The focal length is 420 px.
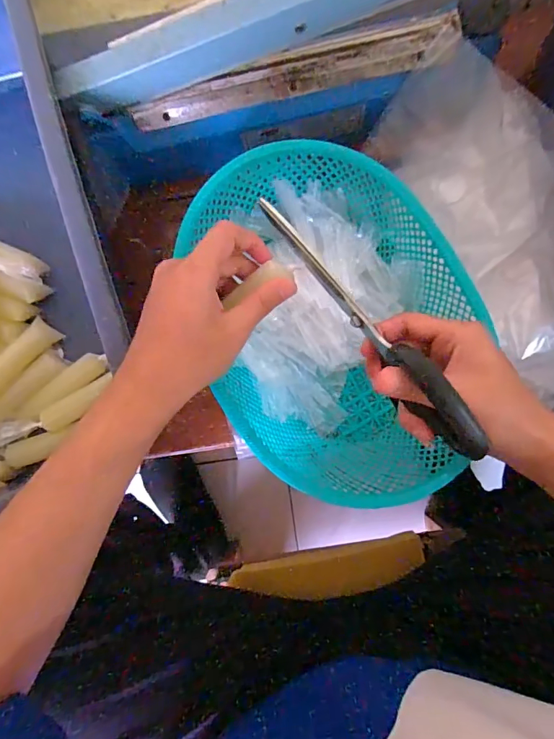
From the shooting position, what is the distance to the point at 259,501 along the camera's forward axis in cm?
74.8

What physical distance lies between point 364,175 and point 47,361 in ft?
1.208

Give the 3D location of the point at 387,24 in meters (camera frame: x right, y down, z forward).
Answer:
(0.098, -0.306, 0.375)

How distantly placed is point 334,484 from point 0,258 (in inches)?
16.06

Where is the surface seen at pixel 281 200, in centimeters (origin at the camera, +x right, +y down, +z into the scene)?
(0.4, -15.6, 39.1)

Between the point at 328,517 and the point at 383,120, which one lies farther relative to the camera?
the point at 328,517

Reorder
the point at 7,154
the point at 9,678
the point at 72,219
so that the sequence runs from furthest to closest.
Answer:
the point at 7,154
the point at 72,219
the point at 9,678

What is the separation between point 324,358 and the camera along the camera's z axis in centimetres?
42.8

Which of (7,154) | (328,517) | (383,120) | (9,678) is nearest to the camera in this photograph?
(9,678)

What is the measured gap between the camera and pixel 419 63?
15.48 inches

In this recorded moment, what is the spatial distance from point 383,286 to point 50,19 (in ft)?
1.403

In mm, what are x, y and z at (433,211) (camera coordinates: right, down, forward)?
(157, -158, 424)

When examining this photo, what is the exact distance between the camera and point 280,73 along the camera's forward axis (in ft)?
1.272

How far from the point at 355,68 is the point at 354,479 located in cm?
37.6

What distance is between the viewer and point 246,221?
387 millimetres

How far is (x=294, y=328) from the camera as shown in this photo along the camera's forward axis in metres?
0.423

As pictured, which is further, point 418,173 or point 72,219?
point 418,173

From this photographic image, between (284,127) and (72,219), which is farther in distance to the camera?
(284,127)

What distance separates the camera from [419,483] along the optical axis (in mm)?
343

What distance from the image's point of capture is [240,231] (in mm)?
274

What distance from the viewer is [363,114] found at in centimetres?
41.8

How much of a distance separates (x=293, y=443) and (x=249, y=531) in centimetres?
40.4

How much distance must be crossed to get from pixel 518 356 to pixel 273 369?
8.92 inches
